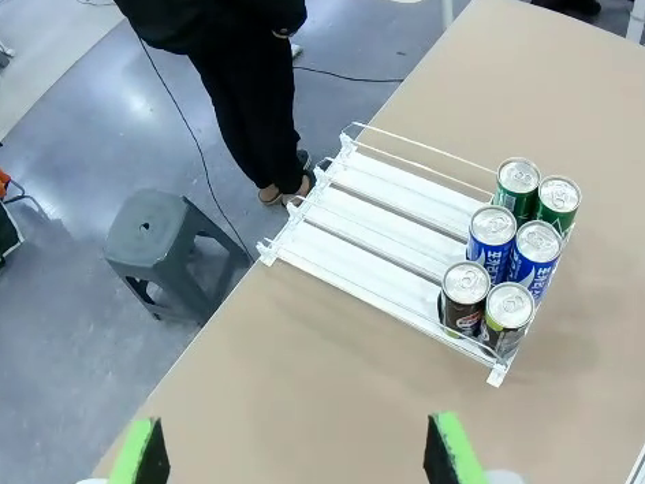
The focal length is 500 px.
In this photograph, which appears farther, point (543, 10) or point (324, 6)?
point (324, 6)

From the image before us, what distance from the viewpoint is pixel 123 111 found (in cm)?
247.0

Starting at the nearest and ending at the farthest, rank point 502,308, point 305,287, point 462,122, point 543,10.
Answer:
1. point 502,308
2. point 305,287
3. point 462,122
4. point 543,10

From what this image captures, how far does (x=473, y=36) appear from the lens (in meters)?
0.88

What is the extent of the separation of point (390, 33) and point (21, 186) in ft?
6.97

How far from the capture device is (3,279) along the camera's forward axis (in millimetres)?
2046

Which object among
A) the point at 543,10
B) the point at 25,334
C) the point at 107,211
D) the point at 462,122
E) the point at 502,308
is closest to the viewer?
the point at 502,308

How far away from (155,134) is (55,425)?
143.7 cm

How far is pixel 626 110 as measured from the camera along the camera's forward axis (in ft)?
2.39

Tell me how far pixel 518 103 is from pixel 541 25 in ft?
0.83

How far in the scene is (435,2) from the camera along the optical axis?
95.04 inches

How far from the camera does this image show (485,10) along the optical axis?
3.033 ft

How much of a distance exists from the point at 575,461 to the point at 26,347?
6.776 feet

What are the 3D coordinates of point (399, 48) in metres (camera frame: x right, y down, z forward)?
(0.380, -0.941, 2.249)

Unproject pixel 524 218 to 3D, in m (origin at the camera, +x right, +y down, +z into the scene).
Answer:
(0.243, -0.031, 0.560)

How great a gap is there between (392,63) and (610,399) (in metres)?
1.98

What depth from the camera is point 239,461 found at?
1.903 ft

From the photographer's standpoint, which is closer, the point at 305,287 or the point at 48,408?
the point at 305,287

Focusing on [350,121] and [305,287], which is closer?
[305,287]

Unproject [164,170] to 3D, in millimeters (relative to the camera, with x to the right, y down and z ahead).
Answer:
(-718, -334, 2154)

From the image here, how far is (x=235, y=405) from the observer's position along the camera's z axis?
61.9 centimetres

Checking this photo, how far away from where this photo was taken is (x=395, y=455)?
548 mm

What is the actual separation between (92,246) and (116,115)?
2.799 feet
